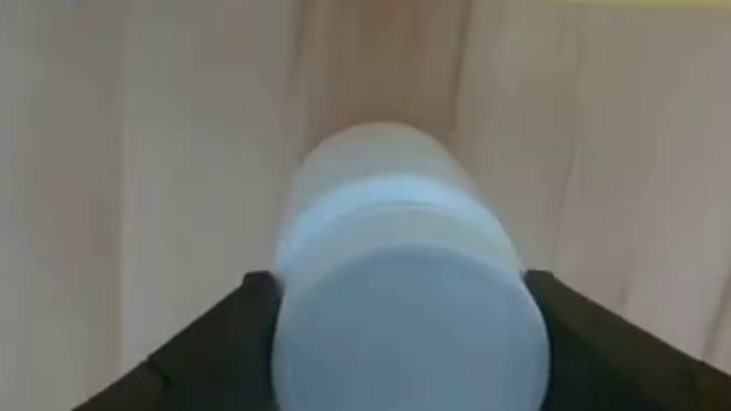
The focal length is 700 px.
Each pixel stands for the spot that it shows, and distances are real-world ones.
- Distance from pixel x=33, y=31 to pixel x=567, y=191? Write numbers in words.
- thirteen centimetres
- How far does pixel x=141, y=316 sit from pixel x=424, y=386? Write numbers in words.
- twelve centimetres
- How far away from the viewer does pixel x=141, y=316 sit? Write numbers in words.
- nineteen centimetres
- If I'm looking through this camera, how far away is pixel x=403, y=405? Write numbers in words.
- nine centimetres
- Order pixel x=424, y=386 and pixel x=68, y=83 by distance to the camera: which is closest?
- pixel x=424, y=386
